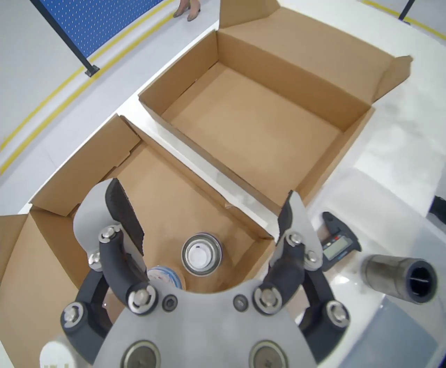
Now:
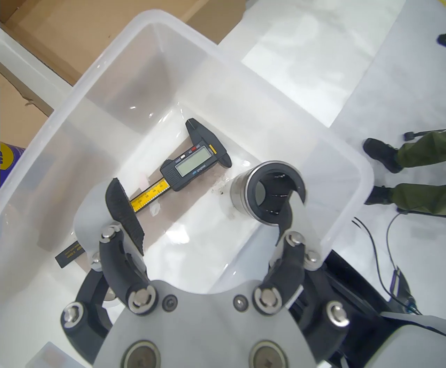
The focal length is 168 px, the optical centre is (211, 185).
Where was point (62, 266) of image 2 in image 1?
hidden
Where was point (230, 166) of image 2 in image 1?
[360, 250]
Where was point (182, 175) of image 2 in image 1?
[329, 259]
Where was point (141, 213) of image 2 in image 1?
hidden
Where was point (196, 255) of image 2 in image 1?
hidden
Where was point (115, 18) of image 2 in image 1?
[253, 129]
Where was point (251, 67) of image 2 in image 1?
[362, 170]
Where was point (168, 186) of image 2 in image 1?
hidden
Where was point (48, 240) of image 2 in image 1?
hidden
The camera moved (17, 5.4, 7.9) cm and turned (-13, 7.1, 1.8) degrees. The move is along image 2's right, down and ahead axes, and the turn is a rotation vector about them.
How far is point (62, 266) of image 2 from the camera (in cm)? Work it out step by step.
Same point in image 1: hidden, so can't triangulate
Depth ≈ 18.2 cm
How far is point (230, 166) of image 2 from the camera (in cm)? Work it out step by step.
Same point in image 1: (360, 250)
Lens distortion: too large to triangulate
Depth ≈ 19.5 cm
